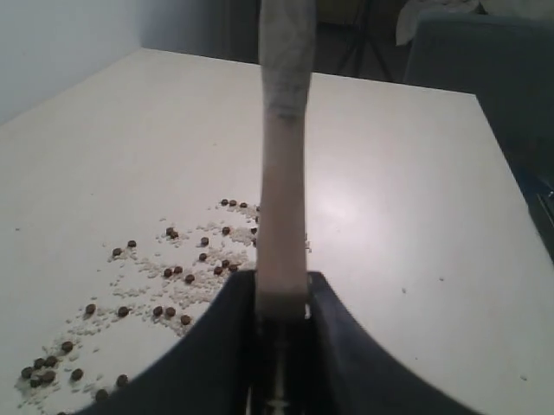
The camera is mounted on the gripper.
- lens-to-pixel [356, 112] distance: 715 mm
- pixel [361, 225] depth value: 458 mm
- pixel [57, 86] vs pixel [21, 241] closest: pixel [21, 241]
- measured depth of pixel [426, 105]: 771 mm
- pixel [470, 140] z-depth: 657 mm
- pixel [30, 387] camera range: 283 mm
- pixel [21, 241] / pixel [361, 225] distance: 332 mm
